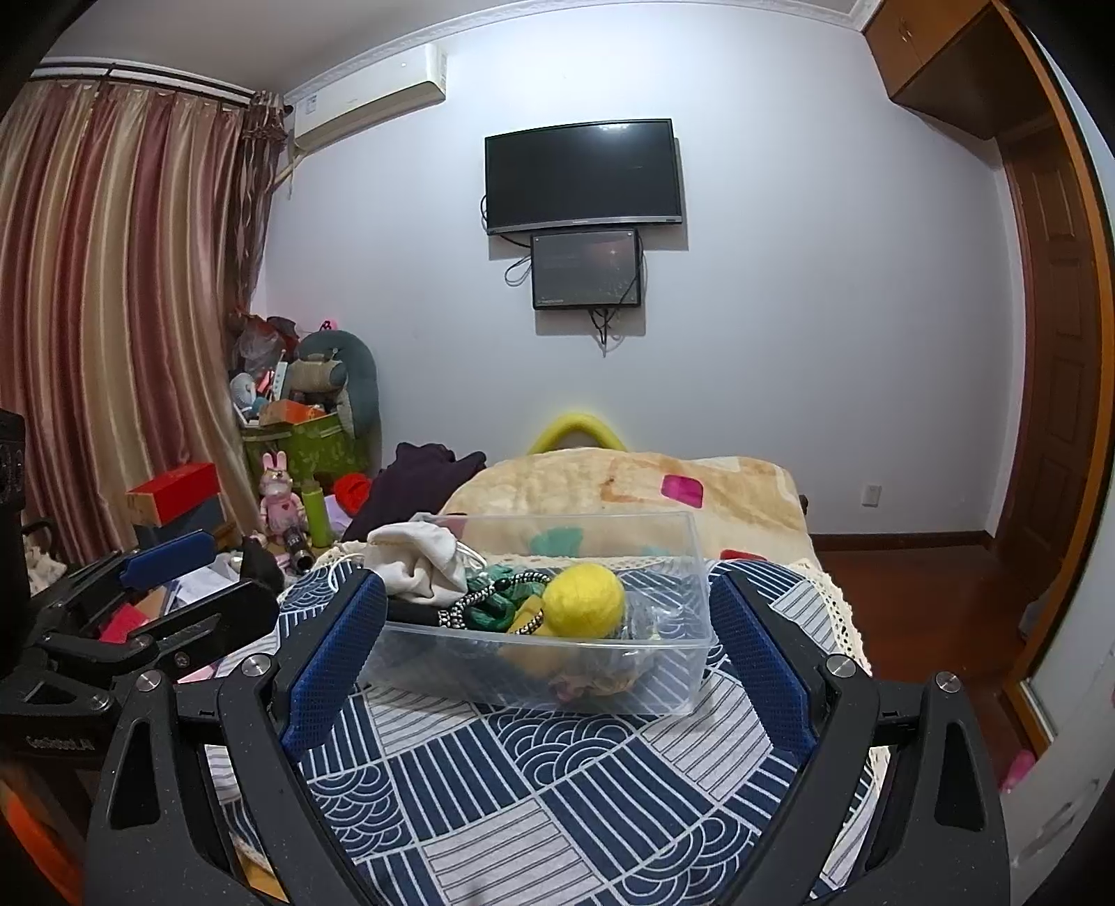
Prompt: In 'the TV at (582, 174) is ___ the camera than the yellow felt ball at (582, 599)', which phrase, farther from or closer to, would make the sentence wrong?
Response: closer to

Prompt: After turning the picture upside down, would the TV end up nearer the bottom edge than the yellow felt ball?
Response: yes

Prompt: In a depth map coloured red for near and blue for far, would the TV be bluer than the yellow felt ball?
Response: yes

